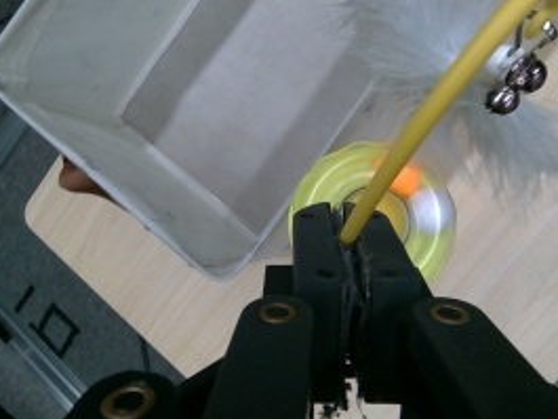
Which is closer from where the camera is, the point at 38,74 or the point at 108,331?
the point at 38,74

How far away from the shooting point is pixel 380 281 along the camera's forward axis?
8.4cm

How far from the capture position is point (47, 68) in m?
0.432

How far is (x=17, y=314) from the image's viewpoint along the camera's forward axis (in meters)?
1.346

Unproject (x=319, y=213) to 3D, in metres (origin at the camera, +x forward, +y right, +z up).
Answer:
(0.138, 0.012, -0.001)

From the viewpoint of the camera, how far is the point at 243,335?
6.9 cm

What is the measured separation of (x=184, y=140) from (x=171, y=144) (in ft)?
0.055

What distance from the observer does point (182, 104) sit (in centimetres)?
54.0

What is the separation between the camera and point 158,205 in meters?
0.384

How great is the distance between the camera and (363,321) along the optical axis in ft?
0.284

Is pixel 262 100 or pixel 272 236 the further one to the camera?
pixel 262 100

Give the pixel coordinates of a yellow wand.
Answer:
(451, 83)

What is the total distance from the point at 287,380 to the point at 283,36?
50.0 centimetres

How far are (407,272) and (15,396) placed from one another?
1579 mm

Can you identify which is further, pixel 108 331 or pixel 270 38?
pixel 108 331

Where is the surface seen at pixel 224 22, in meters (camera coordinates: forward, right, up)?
(0.528, -0.062, 0.214)

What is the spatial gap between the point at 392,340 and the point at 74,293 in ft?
4.484

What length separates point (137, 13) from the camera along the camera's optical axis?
0.487 m

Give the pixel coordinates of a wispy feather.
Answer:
(439, 30)
